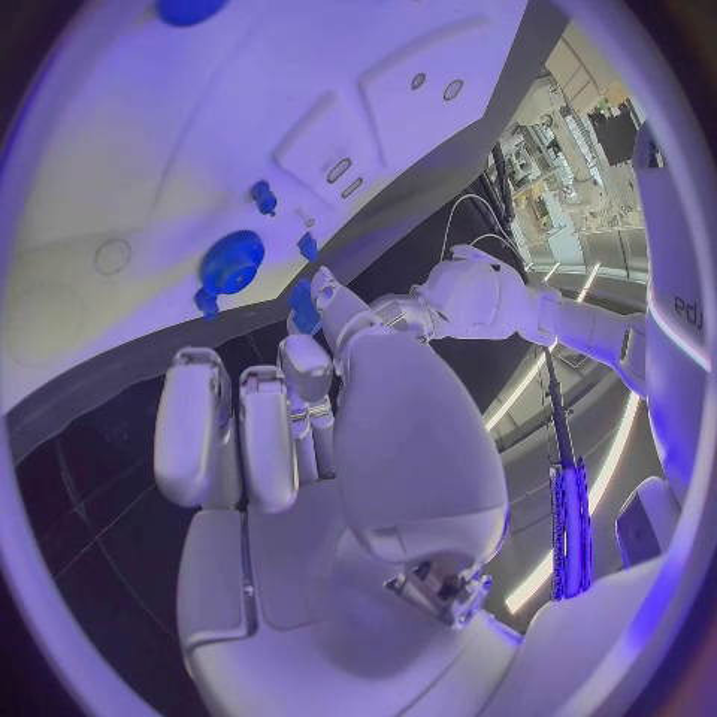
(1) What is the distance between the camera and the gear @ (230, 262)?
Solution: ~5.4 in
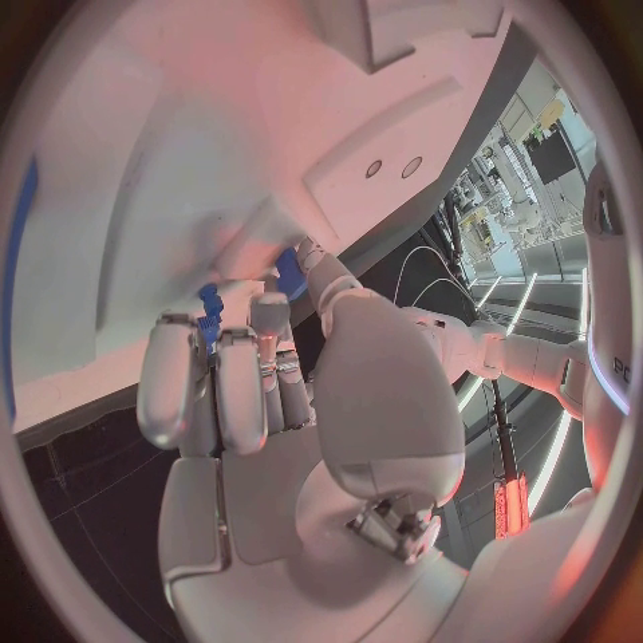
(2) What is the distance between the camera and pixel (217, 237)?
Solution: ~3.2 in
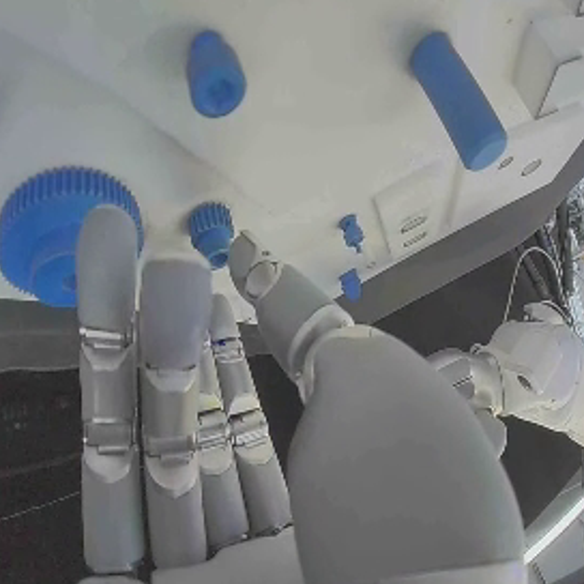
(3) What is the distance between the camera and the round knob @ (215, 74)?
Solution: ~2.3 in
